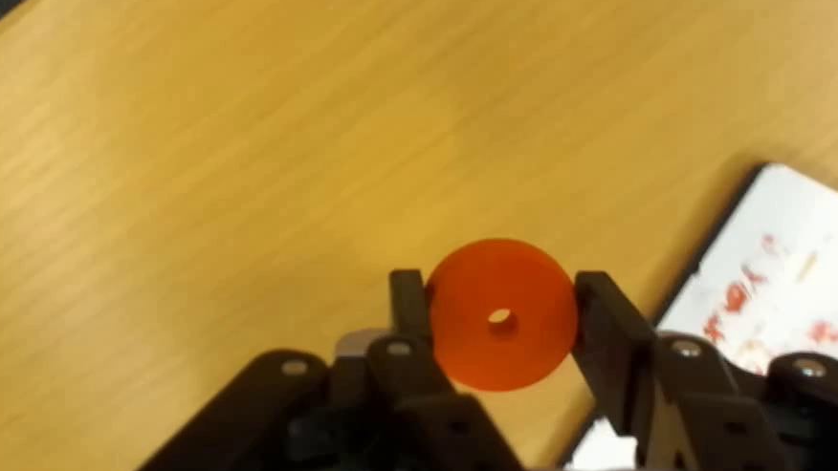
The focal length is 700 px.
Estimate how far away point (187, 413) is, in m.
0.249
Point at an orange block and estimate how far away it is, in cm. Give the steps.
Position in the image: (500, 278)
Opposite edges: (493, 239), (513, 389)
Size in the image = √((513 − 493)² + (389 − 239)²) = 151 px
Actual size ≈ 3.6 cm
Distance = focal length × actual size / size in the image = 700 × 3.6 / 151 = 16.7 cm
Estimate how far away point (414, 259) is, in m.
0.236
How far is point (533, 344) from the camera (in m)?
0.166
